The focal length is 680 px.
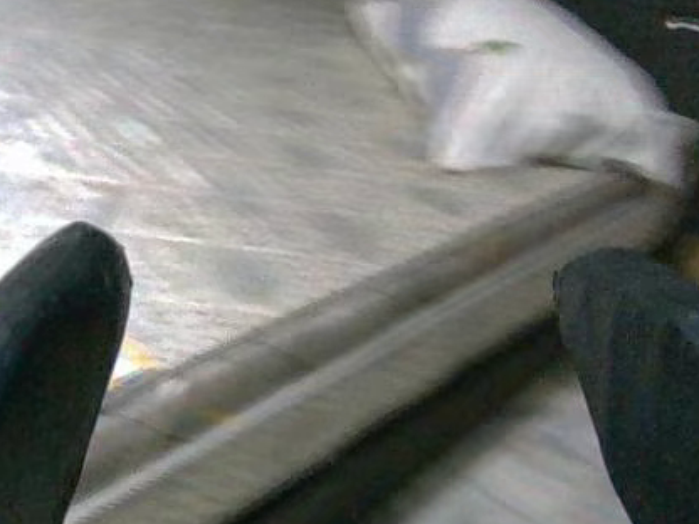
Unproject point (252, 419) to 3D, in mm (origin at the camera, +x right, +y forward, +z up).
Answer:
(-83, 592, -135)

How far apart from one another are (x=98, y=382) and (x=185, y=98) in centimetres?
94.8

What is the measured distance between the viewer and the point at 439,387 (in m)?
0.83

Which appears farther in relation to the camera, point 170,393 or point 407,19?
point 407,19

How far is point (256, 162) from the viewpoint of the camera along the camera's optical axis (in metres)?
0.85

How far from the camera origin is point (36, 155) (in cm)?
78.9

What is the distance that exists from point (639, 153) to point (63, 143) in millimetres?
771

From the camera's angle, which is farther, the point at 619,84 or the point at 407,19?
the point at 407,19

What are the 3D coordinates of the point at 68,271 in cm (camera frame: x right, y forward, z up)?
(-3.4, 8.0, -0.1)

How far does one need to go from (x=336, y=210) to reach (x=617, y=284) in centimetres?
69.5

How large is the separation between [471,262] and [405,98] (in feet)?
1.39

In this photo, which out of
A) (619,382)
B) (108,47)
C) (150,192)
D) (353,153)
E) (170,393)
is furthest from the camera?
(108,47)

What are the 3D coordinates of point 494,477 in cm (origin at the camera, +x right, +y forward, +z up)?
(20.7, 102.6, -31.0)

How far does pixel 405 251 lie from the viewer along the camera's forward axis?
2.438ft

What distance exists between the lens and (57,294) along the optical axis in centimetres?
7.6

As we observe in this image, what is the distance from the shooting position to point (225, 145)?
0.88 meters

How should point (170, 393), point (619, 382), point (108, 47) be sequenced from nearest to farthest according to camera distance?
point (619, 382)
point (170, 393)
point (108, 47)

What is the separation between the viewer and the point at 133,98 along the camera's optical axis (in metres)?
0.95

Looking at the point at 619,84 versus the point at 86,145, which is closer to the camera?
the point at 86,145

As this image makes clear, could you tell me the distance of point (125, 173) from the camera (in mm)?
781

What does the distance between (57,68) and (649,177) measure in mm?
884

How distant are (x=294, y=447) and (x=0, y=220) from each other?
0.37 meters

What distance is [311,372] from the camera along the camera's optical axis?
630 mm
